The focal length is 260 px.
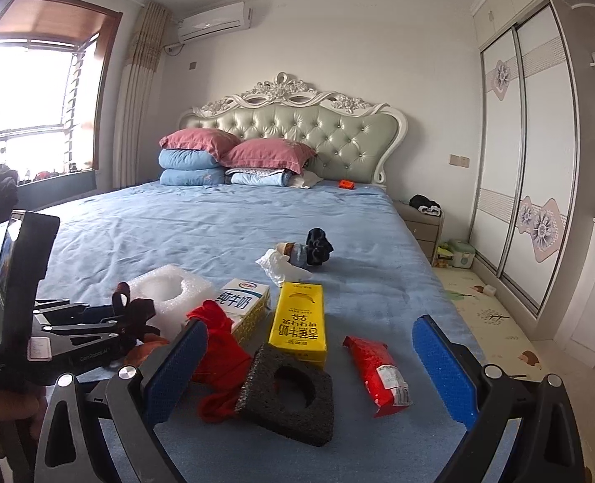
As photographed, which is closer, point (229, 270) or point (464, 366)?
point (464, 366)

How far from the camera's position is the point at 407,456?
12.2 centimetres

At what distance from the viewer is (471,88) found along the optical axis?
1557 mm

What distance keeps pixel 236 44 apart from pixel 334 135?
1.445m

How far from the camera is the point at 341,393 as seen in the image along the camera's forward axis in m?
0.189

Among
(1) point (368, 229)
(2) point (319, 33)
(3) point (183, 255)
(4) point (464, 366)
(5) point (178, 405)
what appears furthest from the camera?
(2) point (319, 33)

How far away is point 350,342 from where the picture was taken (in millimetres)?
243

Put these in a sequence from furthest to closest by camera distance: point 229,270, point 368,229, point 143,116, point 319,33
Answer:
point 143,116, point 319,33, point 368,229, point 229,270

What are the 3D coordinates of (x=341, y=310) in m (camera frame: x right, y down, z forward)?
(0.058, 0.091, 0.324)

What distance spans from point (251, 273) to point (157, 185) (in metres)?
1.744

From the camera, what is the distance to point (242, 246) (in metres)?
0.549

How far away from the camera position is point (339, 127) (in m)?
1.891

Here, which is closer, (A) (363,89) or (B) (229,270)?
(B) (229,270)

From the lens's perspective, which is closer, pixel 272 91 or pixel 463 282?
pixel 463 282

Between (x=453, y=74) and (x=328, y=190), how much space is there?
165.5 cm

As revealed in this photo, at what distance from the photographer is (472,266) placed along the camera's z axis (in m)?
1.756

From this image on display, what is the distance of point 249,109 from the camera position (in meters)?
2.030

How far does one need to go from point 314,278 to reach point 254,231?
0.291 m

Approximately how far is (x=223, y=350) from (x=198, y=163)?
1786mm

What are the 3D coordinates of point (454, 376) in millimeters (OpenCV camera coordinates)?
(54, 46, 66)

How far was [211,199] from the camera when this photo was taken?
3.560ft

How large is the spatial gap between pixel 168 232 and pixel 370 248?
0.527 metres

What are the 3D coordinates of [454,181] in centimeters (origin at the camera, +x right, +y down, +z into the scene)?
(135.1, -53.4, 187.1)
